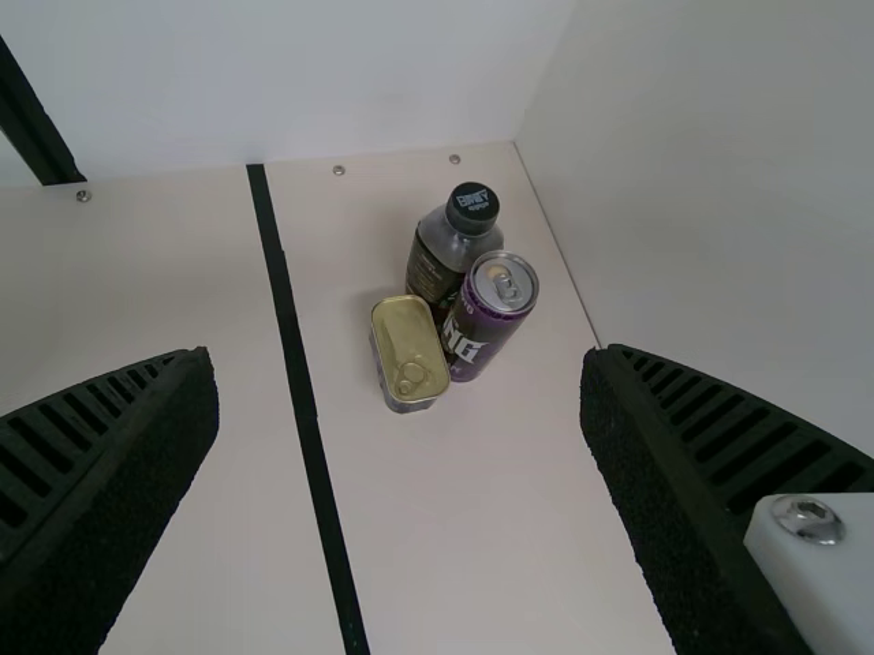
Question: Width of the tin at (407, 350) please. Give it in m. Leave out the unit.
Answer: 0.056

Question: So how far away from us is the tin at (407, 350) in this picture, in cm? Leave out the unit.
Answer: 47.8

